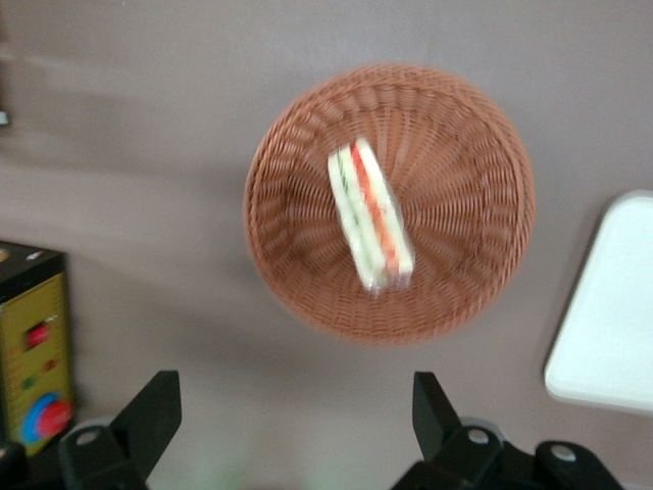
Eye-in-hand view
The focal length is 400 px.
Q1. I wonder which is closer to the gripper fingertips, the round reddish-brown wicker basket near column 458, row 204 or the sandwich near column 369, row 214.
A. the round reddish-brown wicker basket
B. the sandwich
A1. B.

